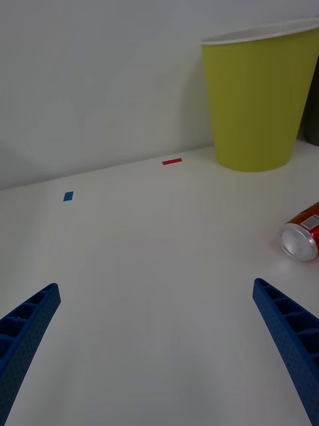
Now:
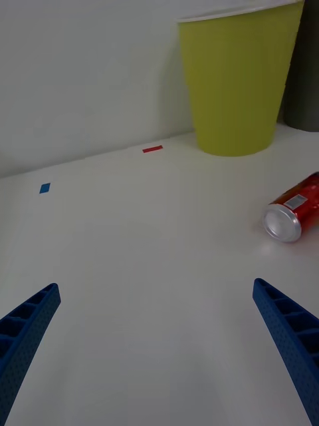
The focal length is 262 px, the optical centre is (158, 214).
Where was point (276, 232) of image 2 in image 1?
[293, 251]
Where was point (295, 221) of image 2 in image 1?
[311, 241]
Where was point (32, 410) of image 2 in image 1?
[54, 408]
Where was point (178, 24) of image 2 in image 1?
[201, 46]
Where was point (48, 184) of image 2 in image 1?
[72, 192]
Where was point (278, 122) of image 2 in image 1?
[297, 138]
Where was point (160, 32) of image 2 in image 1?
[184, 52]
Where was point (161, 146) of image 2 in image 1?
[181, 159]
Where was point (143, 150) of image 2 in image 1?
[163, 162]
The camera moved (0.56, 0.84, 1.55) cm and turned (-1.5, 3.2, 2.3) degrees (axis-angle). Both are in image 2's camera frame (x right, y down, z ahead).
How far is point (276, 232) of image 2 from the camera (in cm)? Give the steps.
Same point in image 1: (293, 251)
Lens distortion: small
Corrected for the turn = (293, 251) rotated by (1.5, -3.2, -2.3) degrees = (276, 238)
Parallax in y = 238 − 232 = 6 px, too small to triangulate
Depth by eye ≈ 32.3 cm
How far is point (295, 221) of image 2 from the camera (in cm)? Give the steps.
Same point in image 1: (311, 241)
Lens distortion: small
Corrected for the turn = (311, 241) rotated by (1.5, -3.2, -2.3) degrees = (292, 228)
Parallax in y = 228 − 221 = 7 px, too small to triangulate
Depth by eye ≈ 29.4 cm
